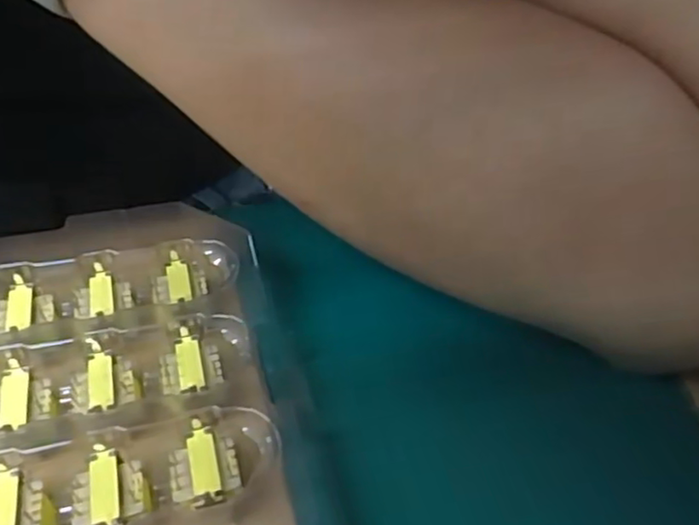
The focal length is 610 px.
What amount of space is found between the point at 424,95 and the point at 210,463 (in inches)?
4.02

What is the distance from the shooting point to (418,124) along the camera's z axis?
0.451 ft

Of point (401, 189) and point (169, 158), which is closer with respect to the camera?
point (401, 189)

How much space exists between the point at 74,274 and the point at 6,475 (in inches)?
2.45

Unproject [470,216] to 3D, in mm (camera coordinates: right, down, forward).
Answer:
(28, -11, 144)

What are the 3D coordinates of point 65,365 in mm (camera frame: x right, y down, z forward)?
(-78, 28, 169)

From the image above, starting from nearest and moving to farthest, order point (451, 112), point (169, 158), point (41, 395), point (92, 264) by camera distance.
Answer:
point (451, 112)
point (41, 395)
point (92, 264)
point (169, 158)

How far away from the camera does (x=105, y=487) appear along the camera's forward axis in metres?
0.146

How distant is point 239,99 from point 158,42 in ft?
0.073

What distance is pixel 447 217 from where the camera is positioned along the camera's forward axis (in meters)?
0.144

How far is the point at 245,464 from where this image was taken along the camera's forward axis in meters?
0.155

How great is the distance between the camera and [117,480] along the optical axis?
0.484ft

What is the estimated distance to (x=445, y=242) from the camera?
0.151m

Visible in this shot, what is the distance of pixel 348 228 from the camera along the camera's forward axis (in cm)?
16.4

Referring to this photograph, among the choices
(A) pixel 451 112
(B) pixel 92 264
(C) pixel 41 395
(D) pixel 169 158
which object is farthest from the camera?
(D) pixel 169 158

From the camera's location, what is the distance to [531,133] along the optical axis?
0.135m

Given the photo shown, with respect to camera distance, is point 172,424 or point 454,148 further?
point 172,424

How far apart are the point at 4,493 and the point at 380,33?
0.137 metres

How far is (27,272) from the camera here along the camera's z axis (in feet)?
0.599

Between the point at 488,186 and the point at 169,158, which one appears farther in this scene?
the point at 169,158

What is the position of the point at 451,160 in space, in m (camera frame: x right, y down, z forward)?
(0.023, -0.023, 0.137)

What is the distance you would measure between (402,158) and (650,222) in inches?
2.28
